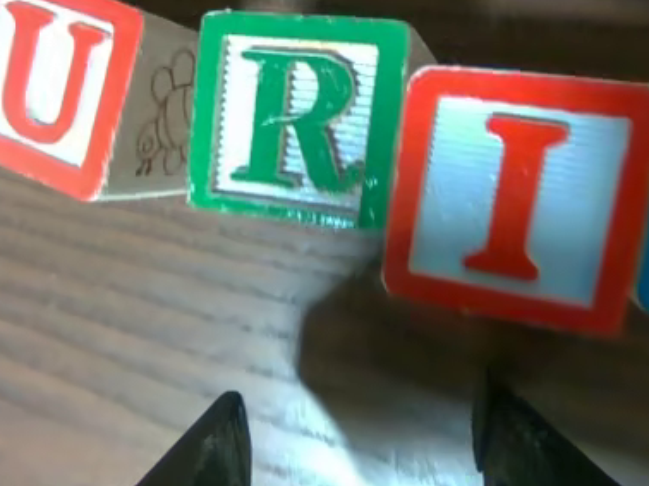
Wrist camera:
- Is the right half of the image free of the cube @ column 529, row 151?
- no
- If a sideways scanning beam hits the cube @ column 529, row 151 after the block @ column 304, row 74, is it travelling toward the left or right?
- right
